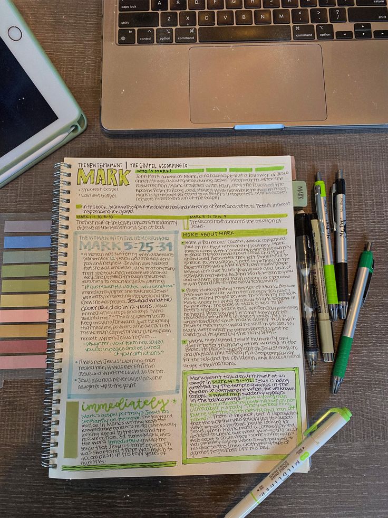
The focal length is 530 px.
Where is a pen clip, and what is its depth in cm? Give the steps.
Pixel: (323, 417)
Opposite edges: (303, 434), (348, 408)
Size in the image = sqrt((348 - 303)**2 + (434 - 408)**2) = 52 px
Physical size ~ 4.5 cm
Depth = focal length * physical size / size in the image = 530 * 4.5 / 52 = 45.9 cm
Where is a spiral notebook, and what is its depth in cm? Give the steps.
Pixel: (171, 317)
Opposite edges: (163, 473), (182, 159)
Size in the image = sqrt((182 - 163)**2 + (473 - 159)**2) = 315 px
Physical size ~ 28.5 cm
Depth = focal length * physical size / size in the image = 530 * 28.5 / 315 = 48.0 cm
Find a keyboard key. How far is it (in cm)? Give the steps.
Pixel: (244, 34)
Opposite edges: (198, 35), (290, 33)
Size in the image = sqrt((290 - 198)**2 + (35 - 33)**2) = 92 px
Physical size ~ 8.9 cm
Depth = focal length * physical size / size in the image = 530 * 8.9 / 92 = 51.3 cm
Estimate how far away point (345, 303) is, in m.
0.489
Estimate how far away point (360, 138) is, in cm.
52.6
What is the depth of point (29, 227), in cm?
50.5
